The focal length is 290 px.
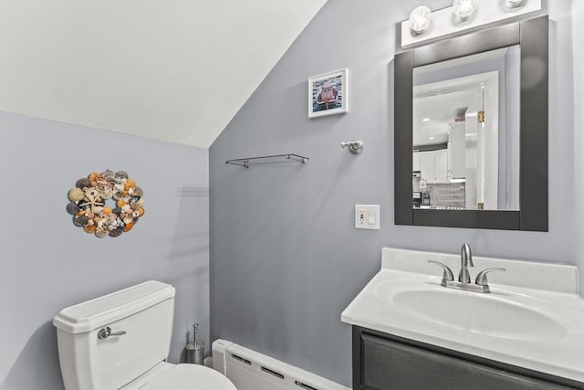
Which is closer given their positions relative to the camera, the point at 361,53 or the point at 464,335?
the point at 464,335

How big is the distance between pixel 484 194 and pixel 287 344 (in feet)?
4.11

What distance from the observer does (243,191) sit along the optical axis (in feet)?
5.88

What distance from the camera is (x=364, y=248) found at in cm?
138

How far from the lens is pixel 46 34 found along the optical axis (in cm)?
102

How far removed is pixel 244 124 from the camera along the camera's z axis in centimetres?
179

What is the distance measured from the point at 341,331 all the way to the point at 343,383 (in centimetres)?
26

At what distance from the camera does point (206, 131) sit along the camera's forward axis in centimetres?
182

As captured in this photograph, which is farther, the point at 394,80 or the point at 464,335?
the point at 394,80

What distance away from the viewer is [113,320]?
1.20m

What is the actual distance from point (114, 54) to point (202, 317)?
1582 mm

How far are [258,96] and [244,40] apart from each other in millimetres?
321

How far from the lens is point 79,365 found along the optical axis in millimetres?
1120

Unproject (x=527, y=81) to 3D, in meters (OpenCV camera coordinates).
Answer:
(0.86, -0.41, 1.06)

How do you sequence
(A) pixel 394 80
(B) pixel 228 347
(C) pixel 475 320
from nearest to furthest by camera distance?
1. (C) pixel 475 320
2. (A) pixel 394 80
3. (B) pixel 228 347

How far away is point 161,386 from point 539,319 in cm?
145

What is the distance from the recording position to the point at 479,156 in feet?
3.80

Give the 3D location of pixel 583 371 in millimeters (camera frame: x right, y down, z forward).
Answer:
(605, 365, 598)

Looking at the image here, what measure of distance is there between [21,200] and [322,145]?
51.5 inches

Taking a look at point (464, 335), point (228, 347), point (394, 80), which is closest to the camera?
point (464, 335)

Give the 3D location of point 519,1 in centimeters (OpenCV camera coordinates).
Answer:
(83, -70, 105)

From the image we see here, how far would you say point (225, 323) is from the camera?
1890 millimetres

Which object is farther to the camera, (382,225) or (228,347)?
(228,347)
